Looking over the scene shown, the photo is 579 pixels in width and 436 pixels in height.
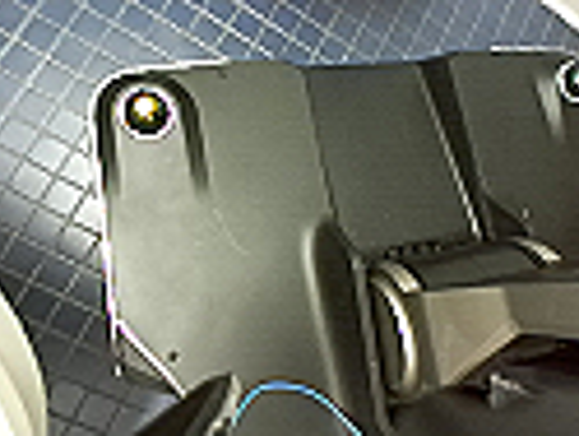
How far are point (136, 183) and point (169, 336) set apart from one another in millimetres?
147

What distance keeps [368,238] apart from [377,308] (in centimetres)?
11.0

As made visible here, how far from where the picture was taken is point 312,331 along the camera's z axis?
399 millimetres

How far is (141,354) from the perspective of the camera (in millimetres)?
371

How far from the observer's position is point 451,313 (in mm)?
307

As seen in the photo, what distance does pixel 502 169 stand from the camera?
49.7 cm

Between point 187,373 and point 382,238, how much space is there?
0.25 metres

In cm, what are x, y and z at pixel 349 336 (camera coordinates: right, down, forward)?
(5.6, 11.1, 38.5)

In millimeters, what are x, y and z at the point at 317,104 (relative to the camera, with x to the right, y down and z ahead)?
(34, -139, 511)

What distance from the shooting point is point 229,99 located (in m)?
0.44

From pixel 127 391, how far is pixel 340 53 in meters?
0.69

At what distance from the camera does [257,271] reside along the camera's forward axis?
404mm

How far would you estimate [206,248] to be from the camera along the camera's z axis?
0.40 m

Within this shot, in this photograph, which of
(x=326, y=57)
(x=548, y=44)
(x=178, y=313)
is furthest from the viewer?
(x=548, y=44)

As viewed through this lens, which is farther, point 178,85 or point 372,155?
point 372,155

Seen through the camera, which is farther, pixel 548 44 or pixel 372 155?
pixel 548 44

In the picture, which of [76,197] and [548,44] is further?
[548,44]

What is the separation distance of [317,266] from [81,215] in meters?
0.43

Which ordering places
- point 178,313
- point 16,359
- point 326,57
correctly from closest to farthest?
point 16,359 < point 178,313 < point 326,57

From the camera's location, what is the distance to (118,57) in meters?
0.69

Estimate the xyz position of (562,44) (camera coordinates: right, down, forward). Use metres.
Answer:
(0.609, -0.387, 0.926)

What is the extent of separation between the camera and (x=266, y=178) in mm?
428

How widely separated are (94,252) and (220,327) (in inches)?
14.30
